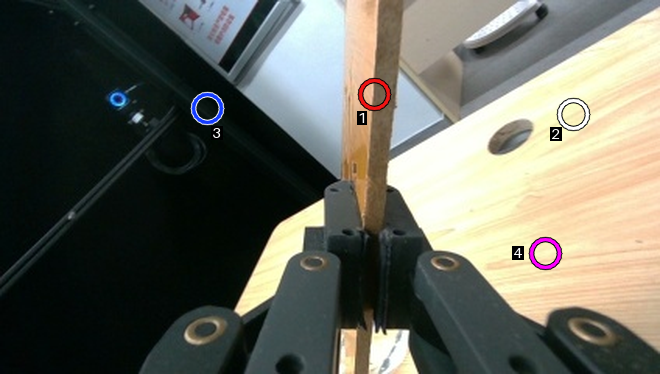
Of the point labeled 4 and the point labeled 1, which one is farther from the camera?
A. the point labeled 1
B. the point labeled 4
B
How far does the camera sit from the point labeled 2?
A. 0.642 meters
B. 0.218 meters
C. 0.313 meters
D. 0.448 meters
C
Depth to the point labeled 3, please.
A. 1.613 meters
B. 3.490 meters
A
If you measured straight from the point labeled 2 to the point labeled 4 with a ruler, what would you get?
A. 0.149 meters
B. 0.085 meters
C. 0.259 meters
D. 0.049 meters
A
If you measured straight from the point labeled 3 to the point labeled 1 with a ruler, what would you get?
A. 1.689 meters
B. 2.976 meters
A
